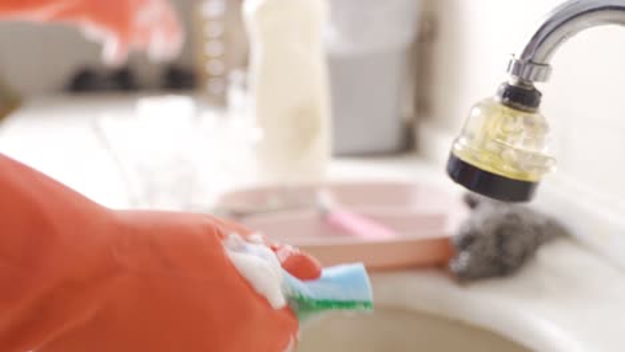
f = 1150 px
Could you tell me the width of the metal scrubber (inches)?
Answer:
3.8
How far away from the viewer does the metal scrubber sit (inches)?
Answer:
39.1
